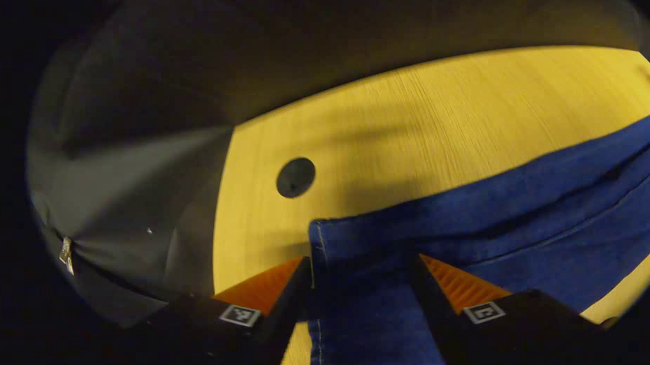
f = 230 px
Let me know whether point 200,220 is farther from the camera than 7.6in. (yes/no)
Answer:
yes
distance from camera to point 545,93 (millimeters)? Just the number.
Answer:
145
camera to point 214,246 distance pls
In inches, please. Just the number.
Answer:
10.8
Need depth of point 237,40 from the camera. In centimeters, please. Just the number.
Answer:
15.1
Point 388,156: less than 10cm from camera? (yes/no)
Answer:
no
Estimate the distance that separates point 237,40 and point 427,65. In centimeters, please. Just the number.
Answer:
23.1
